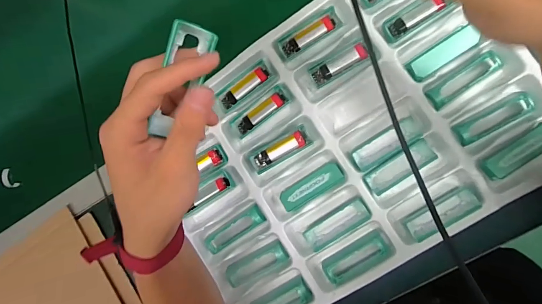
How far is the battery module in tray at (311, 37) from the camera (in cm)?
41.9
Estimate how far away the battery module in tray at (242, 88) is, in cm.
43.1
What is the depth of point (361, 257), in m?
0.39
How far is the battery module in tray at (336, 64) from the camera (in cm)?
41.2
